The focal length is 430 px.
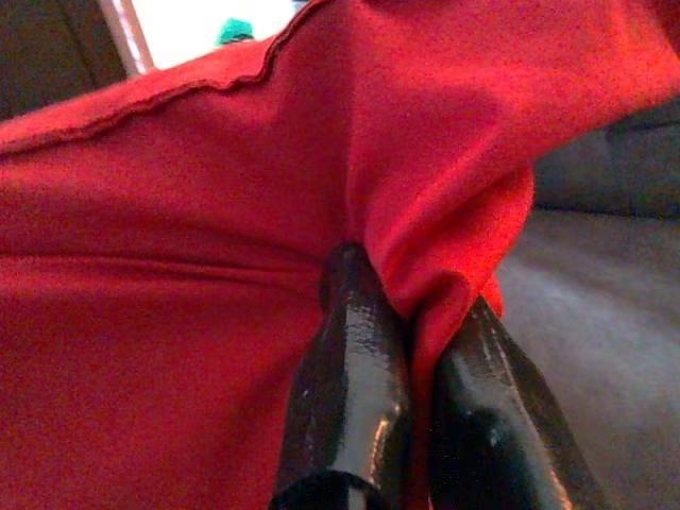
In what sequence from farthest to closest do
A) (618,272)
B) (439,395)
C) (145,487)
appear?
(618,272) > (145,487) > (439,395)

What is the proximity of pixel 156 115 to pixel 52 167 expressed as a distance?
0.027 meters

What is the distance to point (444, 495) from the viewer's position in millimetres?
62

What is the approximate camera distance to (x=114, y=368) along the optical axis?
104 mm

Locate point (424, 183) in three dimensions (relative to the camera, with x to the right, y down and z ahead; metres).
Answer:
(0.013, -0.011, 0.069)

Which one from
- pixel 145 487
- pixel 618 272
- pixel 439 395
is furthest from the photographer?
pixel 618 272

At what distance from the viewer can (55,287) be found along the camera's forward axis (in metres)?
0.099

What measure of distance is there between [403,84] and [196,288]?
0.222 ft

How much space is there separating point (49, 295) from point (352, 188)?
0.244 ft

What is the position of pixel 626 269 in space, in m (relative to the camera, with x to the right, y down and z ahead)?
(0.335, 0.023, 0.503)

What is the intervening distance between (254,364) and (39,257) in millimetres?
56

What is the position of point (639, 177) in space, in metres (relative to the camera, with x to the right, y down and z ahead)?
(0.401, -0.097, 0.576)

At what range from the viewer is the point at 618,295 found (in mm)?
467

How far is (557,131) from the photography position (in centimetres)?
6.2

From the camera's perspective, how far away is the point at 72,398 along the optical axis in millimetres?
103

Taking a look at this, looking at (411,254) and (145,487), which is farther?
(145,487)

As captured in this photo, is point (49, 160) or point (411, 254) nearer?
point (411, 254)

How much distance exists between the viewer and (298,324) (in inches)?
4.30

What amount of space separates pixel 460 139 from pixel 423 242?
0.017 meters

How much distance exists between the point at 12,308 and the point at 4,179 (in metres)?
0.029

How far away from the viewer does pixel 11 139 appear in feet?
0.326

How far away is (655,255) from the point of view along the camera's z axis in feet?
1.715

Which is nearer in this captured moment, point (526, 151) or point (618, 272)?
point (526, 151)
